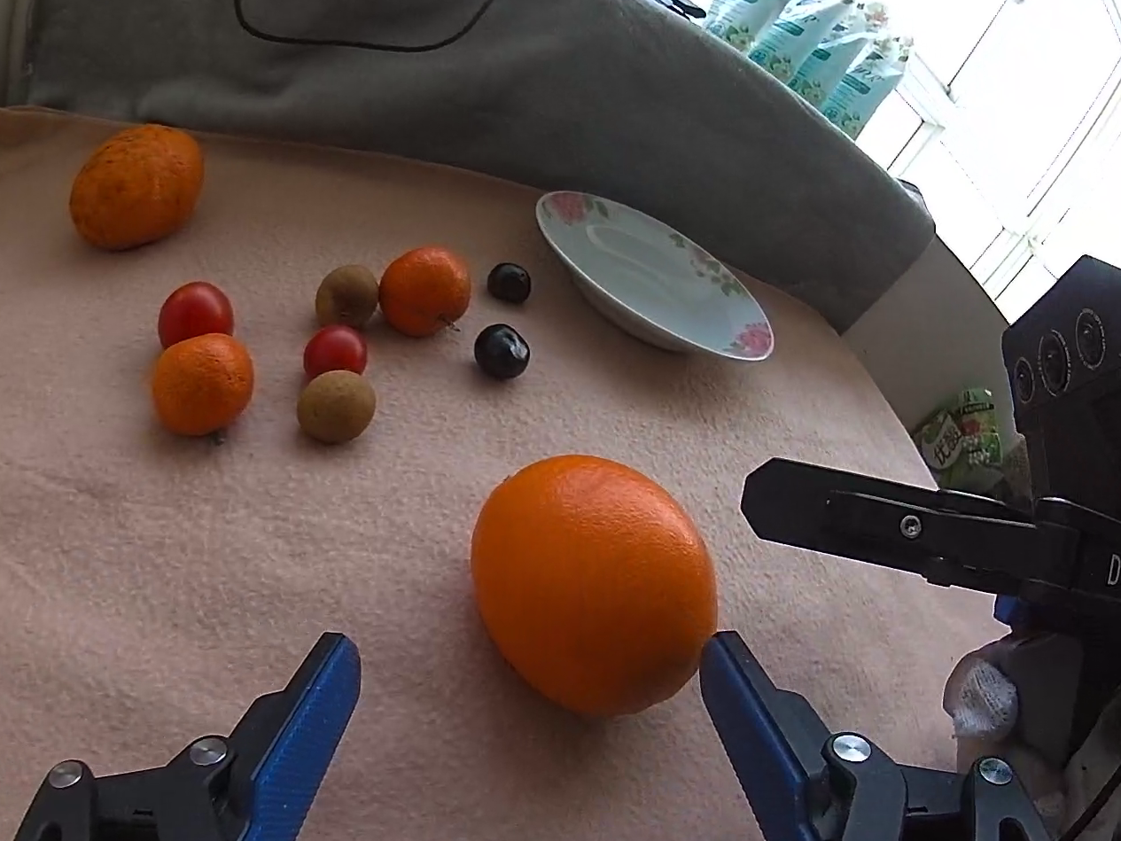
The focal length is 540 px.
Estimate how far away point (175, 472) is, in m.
0.146
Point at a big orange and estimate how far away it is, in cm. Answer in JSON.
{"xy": [595, 575], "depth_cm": 12.6}
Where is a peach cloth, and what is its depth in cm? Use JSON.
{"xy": [510, 838], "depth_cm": 12.3}
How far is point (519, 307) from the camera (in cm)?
28.0
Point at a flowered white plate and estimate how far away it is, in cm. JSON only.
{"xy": [649, 279], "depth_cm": 35.9}
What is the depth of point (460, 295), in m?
0.223
